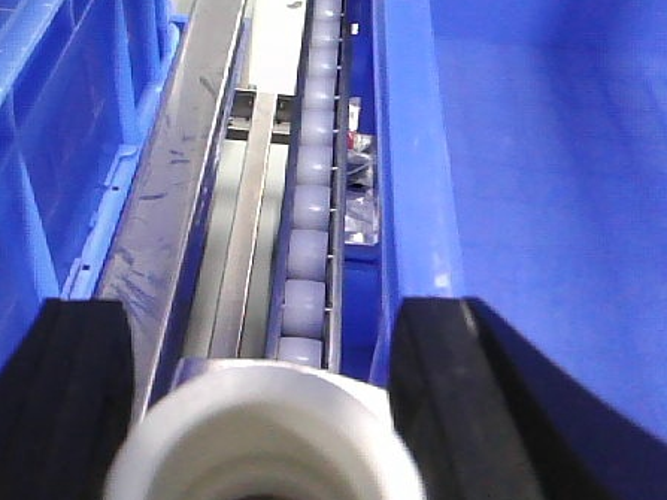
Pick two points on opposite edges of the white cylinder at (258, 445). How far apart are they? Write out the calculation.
Physical size ≈ 3.4 cm
Endpoints: (123, 445), (405, 445)
Apparent size = 405 - 123 = 282 px
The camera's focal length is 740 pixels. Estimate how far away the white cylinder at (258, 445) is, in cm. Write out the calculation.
Distance = focal length · physical size / apparent size = 740 · 3.4 / 282 = 8.9 cm
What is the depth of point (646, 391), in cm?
34.0
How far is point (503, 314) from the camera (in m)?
0.370
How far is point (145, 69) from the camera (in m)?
0.485
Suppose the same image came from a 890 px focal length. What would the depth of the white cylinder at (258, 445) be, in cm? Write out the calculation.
Distance = focal length · physical size / apparent size = 890 · 3.4 / 282 = 10.7 cm
